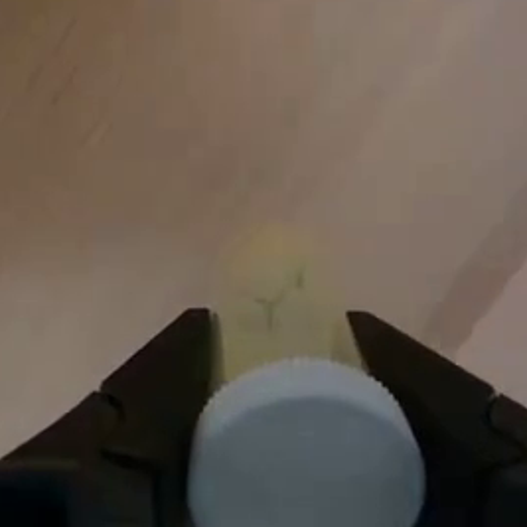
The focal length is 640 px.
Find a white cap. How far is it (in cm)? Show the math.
Location: (308, 468)
Endpoints: (190, 470), (423, 470)
Size in the image = 423 - 190 = 233 px
Actual size ≈ 2.5 cm
Depth = focal length · actual size / size in the image = 640 · 2.5 / 233 = 6.9 cm
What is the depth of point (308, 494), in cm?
6.9
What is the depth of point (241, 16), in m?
0.13
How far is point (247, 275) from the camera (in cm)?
14.3
